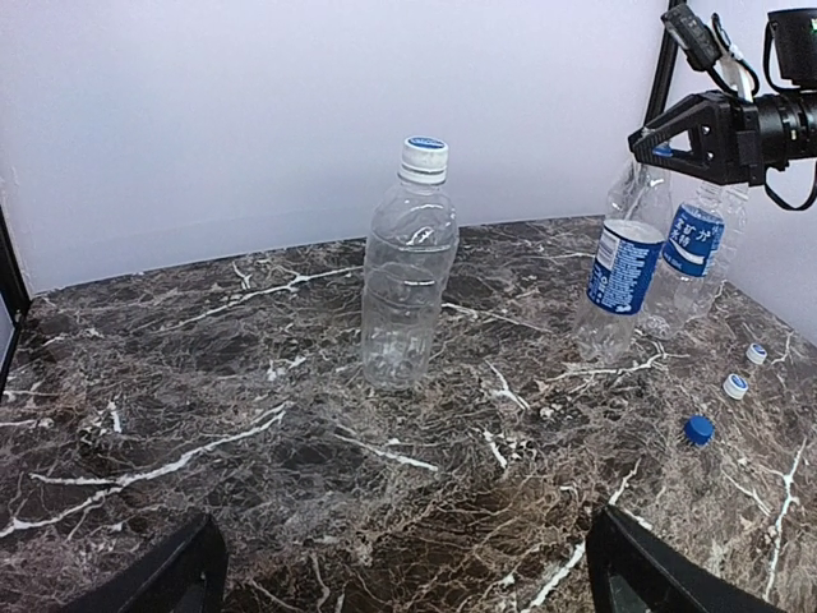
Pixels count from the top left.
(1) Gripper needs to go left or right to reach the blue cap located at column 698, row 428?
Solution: I'd say right.
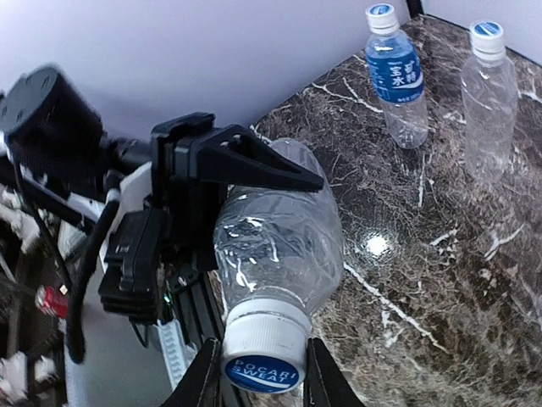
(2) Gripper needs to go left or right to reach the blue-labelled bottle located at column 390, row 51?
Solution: I'd say right.
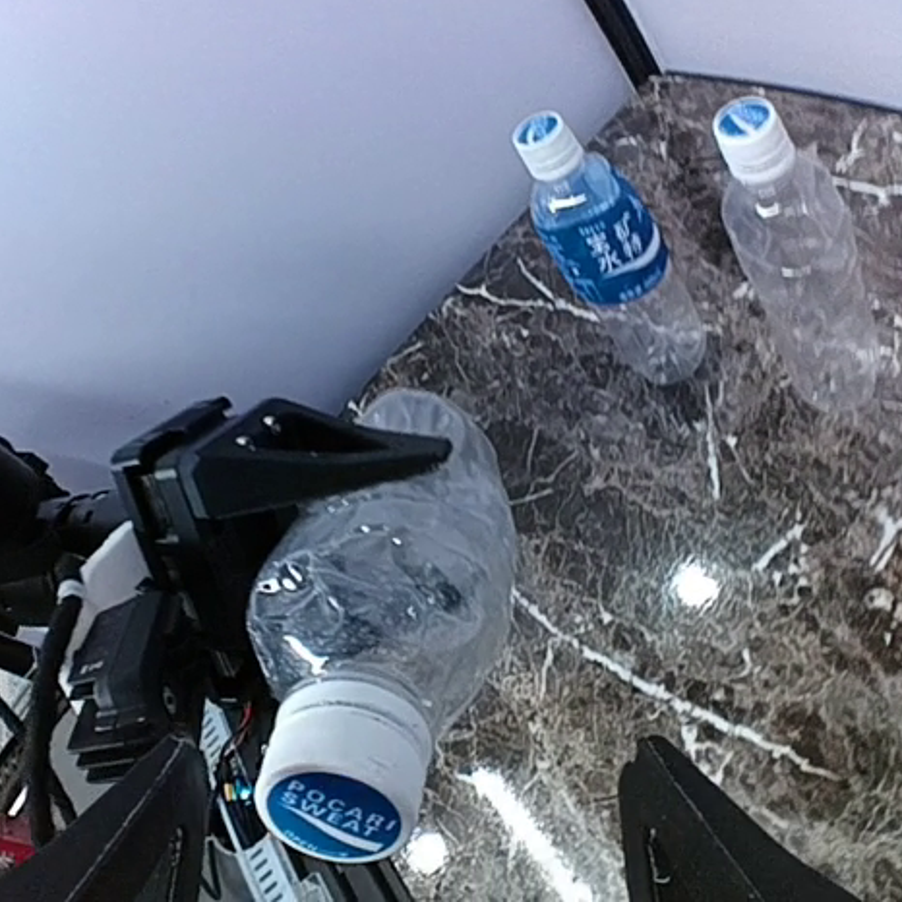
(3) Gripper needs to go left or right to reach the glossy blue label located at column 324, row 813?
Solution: I'd say left.
